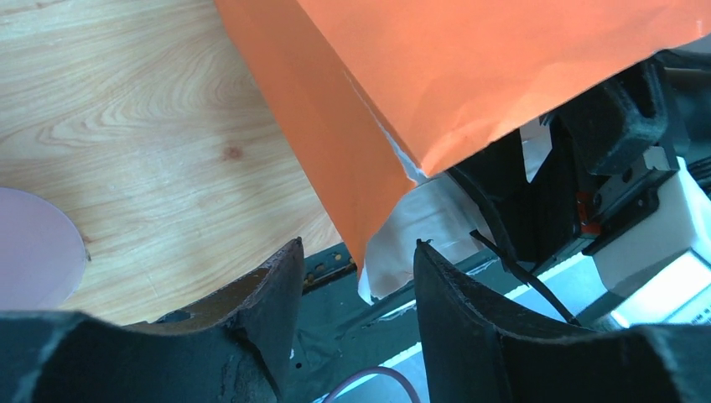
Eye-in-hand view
Q1. Which border of the image, right or left, is nearer to the pale pink cup at (43, 253)? Return JSON.
A1. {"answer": "left"}

Q2. Where should a robot be, left or right of the orange paper bag at (463, 84), to push it away from the side edge of the picture it's nearest? Return JSON.
A2. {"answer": "right"}

Q3. If the camera pans right, will the orange paper bag at (463, 84) drift toward the middle of the frame? Return JSON.
A3. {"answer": "yes"}

Q4. A gripper heading camera-left to come level with the pale pink cup at (43, 253) halts here. Which error is this, stopped short or overshot? Return JSON.
A4. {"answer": "stopped short"}

